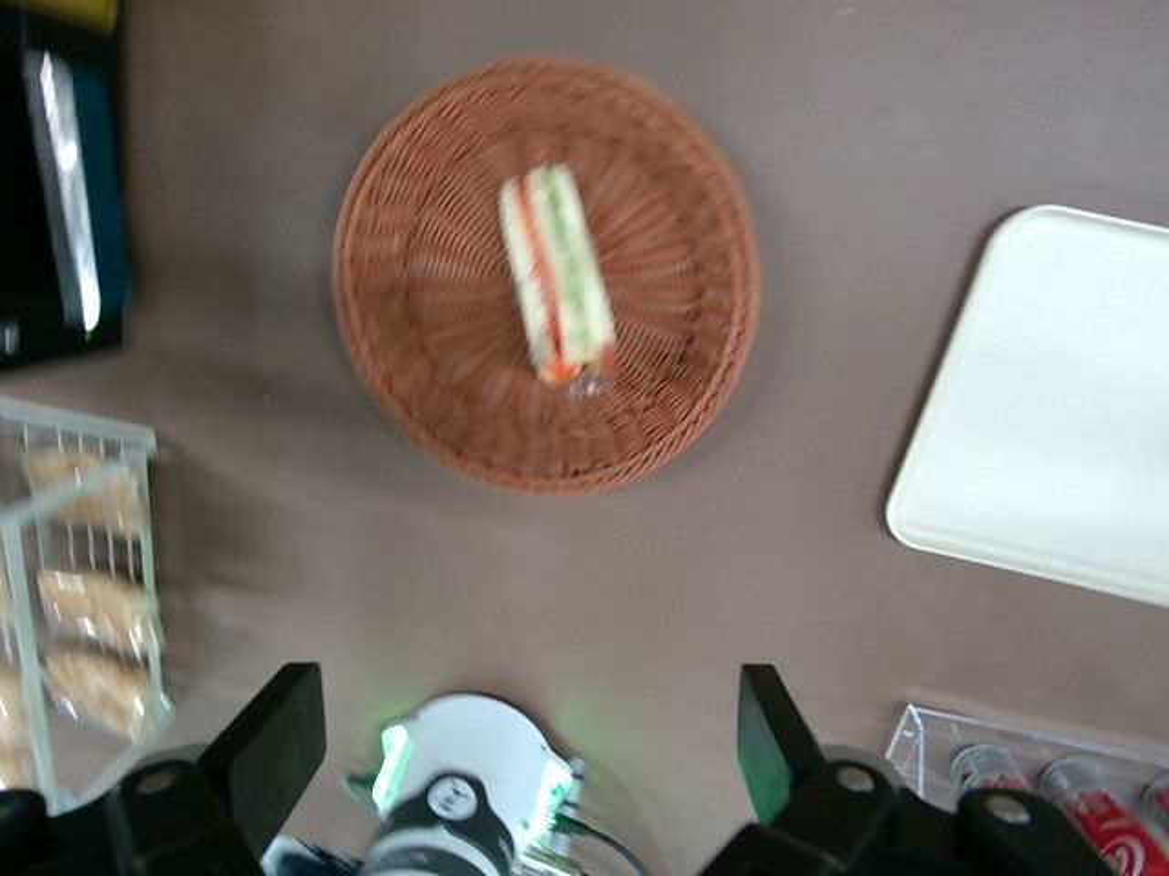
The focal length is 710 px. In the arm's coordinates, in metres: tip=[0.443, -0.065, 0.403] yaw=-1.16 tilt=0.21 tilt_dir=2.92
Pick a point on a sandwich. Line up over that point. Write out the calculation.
Sandwich: pixel (558, 274)
Going straight down, the gripper lands at: (635, 347)
Gap right in the picture: about -0.044 m
Gap up in the picture: about 0.060 m
Picture right, in the arm's axes = (cos(yaw), sin(yaw)) = (cos(-1.16), sin(-1.16)) = (0.399, -0.917)
Picture up, in the arm's axes = (-sin(yaw), cos(yaw)) = (0.917, 0.399)
Move = gap right * picture right + gap up * picture up = -0.044 * (0.399, -0.917) + 0.060 * (0.917, 0.399) = (0.037, 0.064) m
Target = tip + move = (0.443, -0.065) + (0.037, 0.064) = (0.480, -0.001) m
Distance to move = sqrt(0.037^2 + 0.064^2) = 0.074 m
Lined up before moving (within 0.02 m)? 0.074 >= 0.02, so no
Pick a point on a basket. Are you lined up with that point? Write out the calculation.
Basket: pixel (411, 384)
Going straight down, the gripper lands at: (635, 347)
Gap right in the picture: about -0.168 m
Gap up in the picture: about -0.027 m
Picture right, in the arm's axes = (cos(yaw), sin(yaw)) = (cos(-1.16), sin(-1.16)) = (0.399, -0.917)
Picture up, in the arm's axes = (-sin(yaw), cos(yaw)) = (0.917, 0.399)
Move = gap right * picture right + gap up * picture up = -0.168 * (0.399, -0.917) + (-0.027) * (0.917, 0.399) = (-0.092, 0.143) m
Target = tip + move = (0.443, -0.065) + (-0.092, 0.143) = (0.351, 0.078) m
Distance to move = sqrt((-0.092)^2 + 0.143^2) = 0.170 m
Lined up (within 0.02 m)? 0.170 >= 0.02, so no
